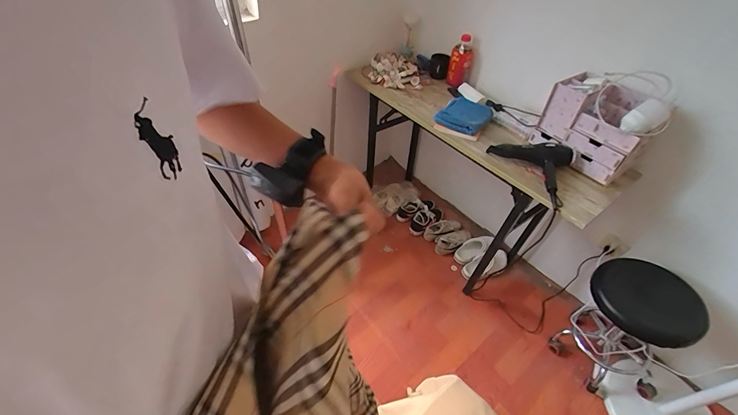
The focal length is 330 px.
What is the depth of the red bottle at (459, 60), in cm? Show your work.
Opposite edges: (467, 33), (454, 87)
True size ≈ 24.3 cm
Apparent size = √((467 − 454)² + (87 − 33)²) = 56 px
Distance from the camera = focal length × true size ÷ apparent size = 330 × 24.3 ÷ 56 = 143.2 cm
